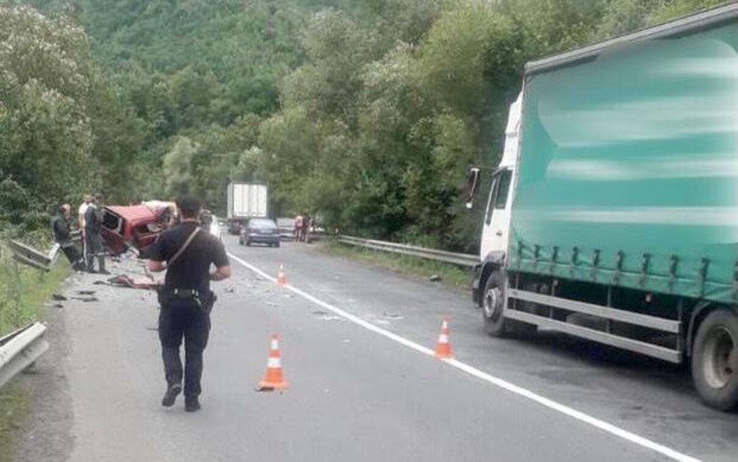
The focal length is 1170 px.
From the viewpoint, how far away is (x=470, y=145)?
31625mm

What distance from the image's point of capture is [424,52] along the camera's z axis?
115ft

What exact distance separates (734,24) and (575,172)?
3812mm

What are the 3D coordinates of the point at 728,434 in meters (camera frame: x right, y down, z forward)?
(3.12, 1.77, 10.14)

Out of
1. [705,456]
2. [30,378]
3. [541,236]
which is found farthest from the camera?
[541,236]

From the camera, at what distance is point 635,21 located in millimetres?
26875

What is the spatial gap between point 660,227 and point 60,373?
21.4ft

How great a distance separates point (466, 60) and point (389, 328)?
14354 mm

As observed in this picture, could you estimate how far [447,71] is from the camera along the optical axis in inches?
1223

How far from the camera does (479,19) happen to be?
30.7 metres

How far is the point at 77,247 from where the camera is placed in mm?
29750

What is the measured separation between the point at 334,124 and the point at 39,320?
36472 mm

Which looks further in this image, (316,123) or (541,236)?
(316,123)

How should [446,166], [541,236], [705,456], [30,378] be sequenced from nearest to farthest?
[705,456] < [30,378] < [541,236] < [446,166]

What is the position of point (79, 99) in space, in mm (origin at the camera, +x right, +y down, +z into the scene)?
(-12033, -5465, 48562)

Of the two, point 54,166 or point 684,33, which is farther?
point 54,166

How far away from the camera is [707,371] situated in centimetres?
1146

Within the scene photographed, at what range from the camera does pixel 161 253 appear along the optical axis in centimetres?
1002

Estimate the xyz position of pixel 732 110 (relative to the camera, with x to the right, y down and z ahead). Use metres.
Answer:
(3.48, -1.16, 11.20)

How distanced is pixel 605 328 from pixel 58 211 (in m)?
18.4

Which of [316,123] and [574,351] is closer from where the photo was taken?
[574,351]

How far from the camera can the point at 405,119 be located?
42750 mm

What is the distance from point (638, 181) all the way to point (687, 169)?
1089mm
